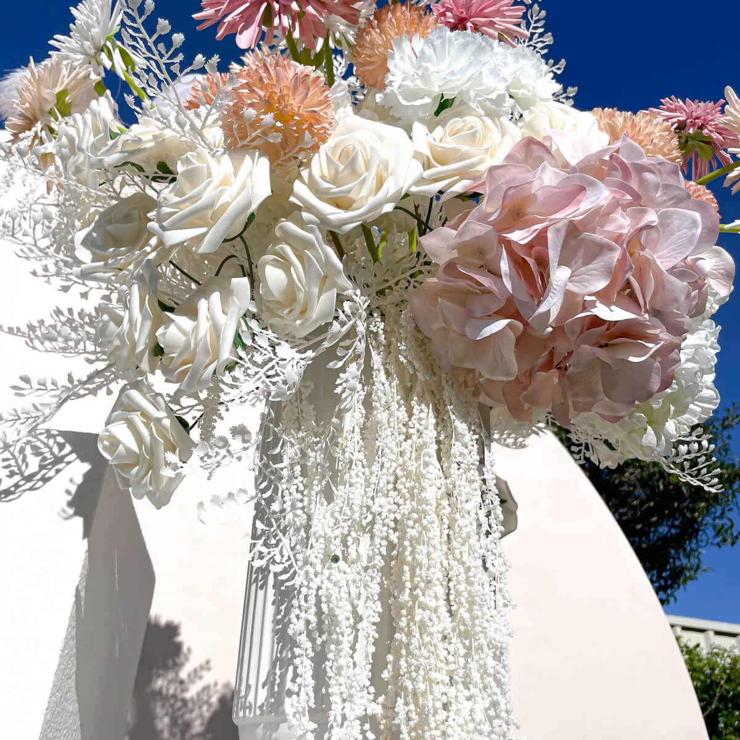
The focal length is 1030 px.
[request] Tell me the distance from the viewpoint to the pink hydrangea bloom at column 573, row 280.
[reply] 58.9 centimetres from the camera.
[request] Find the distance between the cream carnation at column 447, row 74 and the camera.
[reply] Somewhere near 63.9 centimetres.
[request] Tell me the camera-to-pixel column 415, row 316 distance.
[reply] Estimated at 64.9 centimetres.
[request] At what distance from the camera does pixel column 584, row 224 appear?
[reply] That's 59.9 centimetres.
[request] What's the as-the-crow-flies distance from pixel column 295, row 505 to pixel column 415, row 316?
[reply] Approximately 14.0 centimetres.
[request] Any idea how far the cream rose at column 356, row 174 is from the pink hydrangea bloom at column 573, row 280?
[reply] 14.2 centimetres
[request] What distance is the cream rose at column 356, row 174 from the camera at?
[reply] It's 61.0 centimetres away.
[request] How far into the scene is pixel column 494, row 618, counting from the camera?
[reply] Roughly 63.2 centimetres from the viewpoint.
